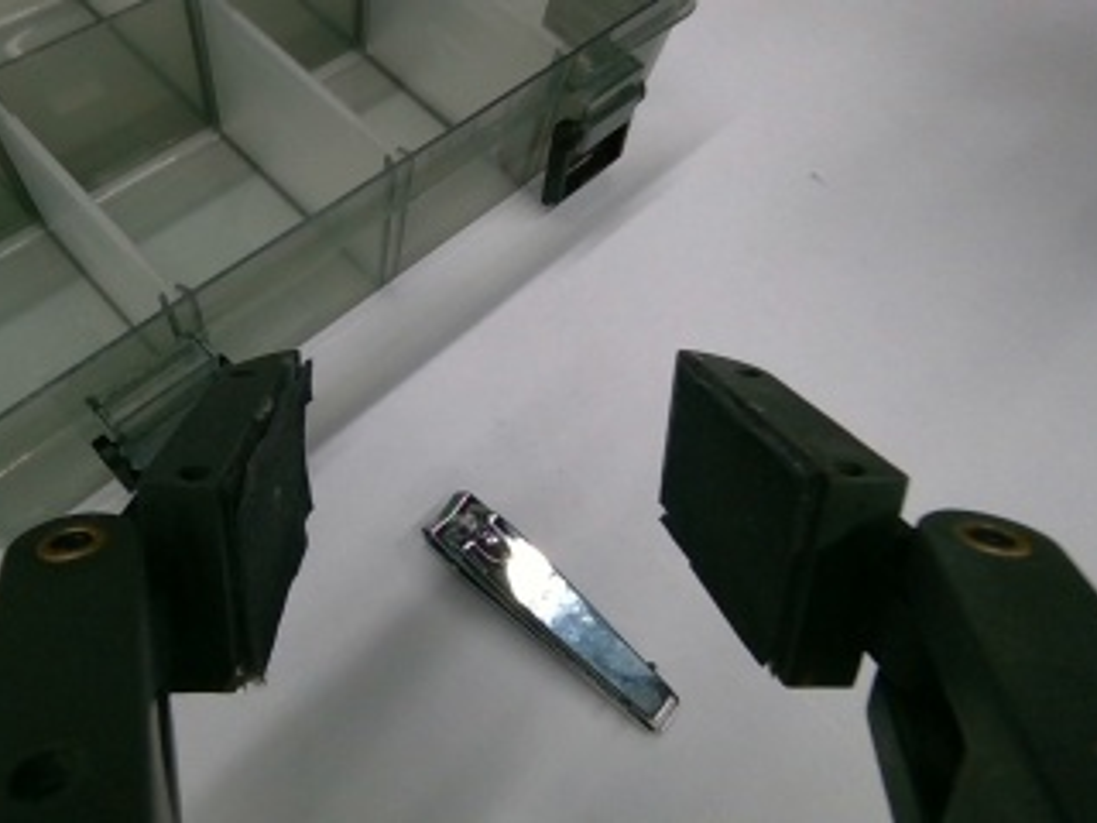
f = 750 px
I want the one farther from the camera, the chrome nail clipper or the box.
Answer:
the box
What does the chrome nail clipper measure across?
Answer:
about 1.2 cm
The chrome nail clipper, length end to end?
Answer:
about 5.5 cm
